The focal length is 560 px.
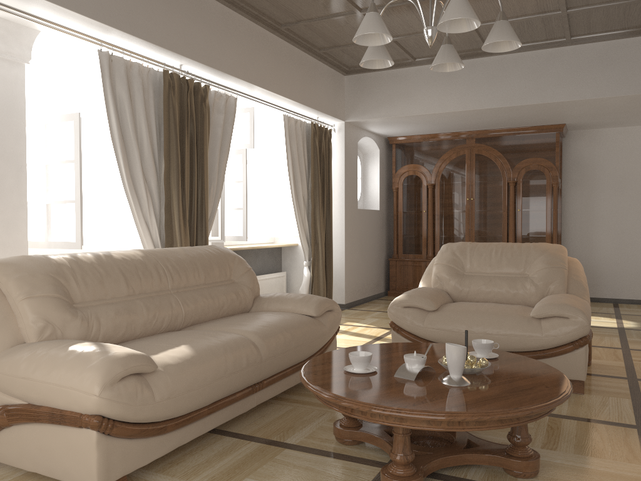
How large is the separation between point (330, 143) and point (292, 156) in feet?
2.57

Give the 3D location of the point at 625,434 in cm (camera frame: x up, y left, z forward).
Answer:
(-96, -151, 274)

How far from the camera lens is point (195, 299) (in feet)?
10.7

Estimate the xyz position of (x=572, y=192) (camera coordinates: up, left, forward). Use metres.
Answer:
(0.65, -3.40, 7.50)

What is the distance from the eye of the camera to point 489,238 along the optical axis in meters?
7.46

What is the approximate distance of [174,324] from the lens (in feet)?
10.1

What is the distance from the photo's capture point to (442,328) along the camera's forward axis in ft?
12.2

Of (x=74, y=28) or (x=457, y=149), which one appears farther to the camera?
(x=457, y=149)

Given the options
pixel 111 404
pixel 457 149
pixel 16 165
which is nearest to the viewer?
pixel 111 404

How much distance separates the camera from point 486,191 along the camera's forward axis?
7457 mm

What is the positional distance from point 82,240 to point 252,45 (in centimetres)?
235

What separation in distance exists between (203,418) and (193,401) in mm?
187

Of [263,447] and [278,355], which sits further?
[278,355]

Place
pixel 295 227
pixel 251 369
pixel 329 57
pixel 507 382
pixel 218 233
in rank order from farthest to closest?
pixel 295 227 → pixel 329 57 → pixel 218 233 → pixel 251 369 → pixel 507 382

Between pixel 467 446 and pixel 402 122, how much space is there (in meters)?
5.00

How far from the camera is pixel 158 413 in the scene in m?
2.22

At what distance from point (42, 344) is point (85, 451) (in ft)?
1.64

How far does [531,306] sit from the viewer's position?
4.01 meters

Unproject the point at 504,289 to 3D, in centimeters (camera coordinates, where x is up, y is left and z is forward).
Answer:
(-35, -134, 405)

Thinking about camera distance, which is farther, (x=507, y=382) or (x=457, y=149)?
(x=457, y=149)

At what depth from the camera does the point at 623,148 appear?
7213 mm

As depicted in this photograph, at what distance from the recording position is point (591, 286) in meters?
7.43

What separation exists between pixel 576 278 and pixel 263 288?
367 centimetres
